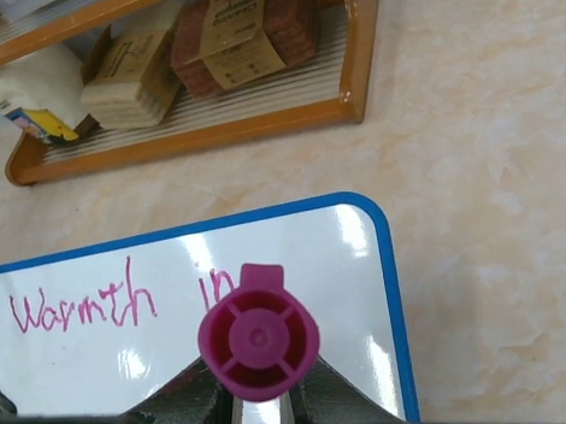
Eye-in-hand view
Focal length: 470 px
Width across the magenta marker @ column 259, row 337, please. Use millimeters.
~17 millimeters.
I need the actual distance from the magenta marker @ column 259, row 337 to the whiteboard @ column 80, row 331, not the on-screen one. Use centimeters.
~25.1 centimeters.
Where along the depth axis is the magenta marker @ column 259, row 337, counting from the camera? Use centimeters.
~7.1 centimeters.
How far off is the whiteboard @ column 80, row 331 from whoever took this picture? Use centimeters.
~29.0 centimeters.
